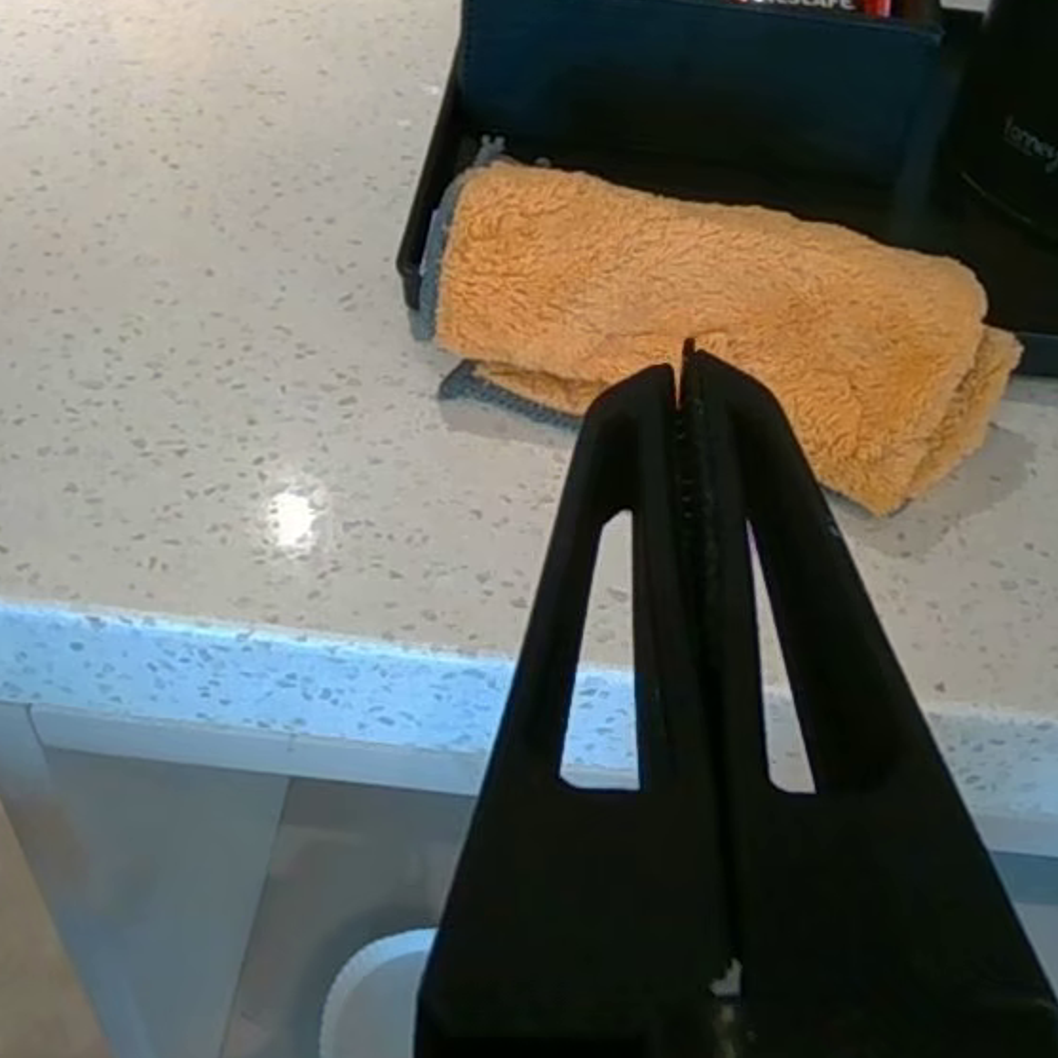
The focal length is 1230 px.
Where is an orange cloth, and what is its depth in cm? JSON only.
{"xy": [597, 270], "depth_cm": 32.0}
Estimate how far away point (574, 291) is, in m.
0.320
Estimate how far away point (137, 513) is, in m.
0.302
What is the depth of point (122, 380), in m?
0.335
